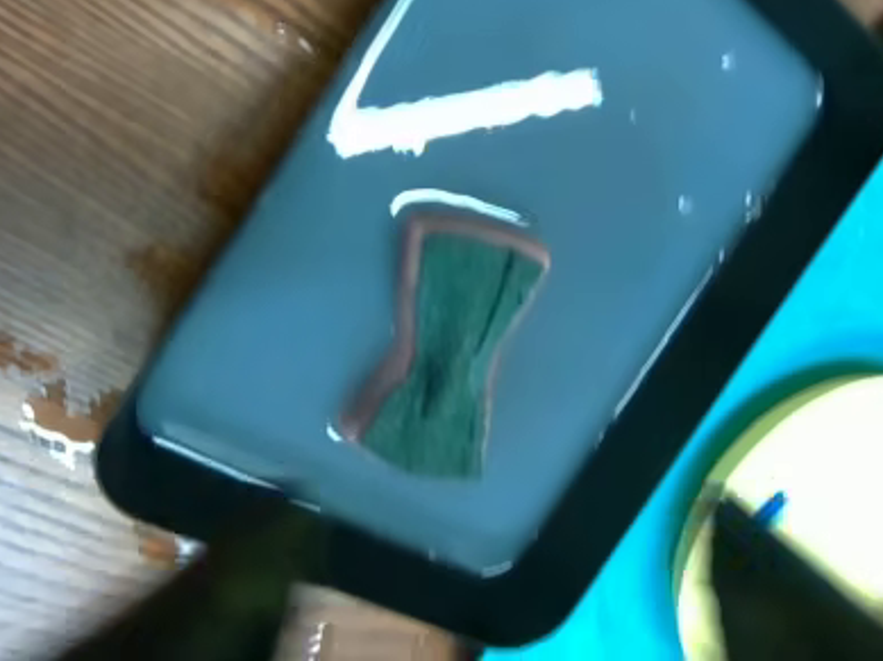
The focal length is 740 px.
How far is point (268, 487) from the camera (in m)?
0.273
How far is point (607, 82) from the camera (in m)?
0.275
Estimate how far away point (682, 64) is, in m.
0.283
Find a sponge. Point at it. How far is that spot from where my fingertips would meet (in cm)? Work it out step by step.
Where the fingertips would meet: at (499, 515), depth: about 9.5 cm
Sponge: at (446, 355), depth: about 26.0 cm
Ahead = object depth - fingertip depth = 26.0 - 9.5 = 16.5 cm
Right of the fingertips: about -2.1 cm
Down from the fingertips: about 0.2 cm
Total distance = sqrt(ahead^2 + right^2 + down^2) = sqrt(16.5^2 + (-2.1)^2 + 0.2^2) = 16.6 cm
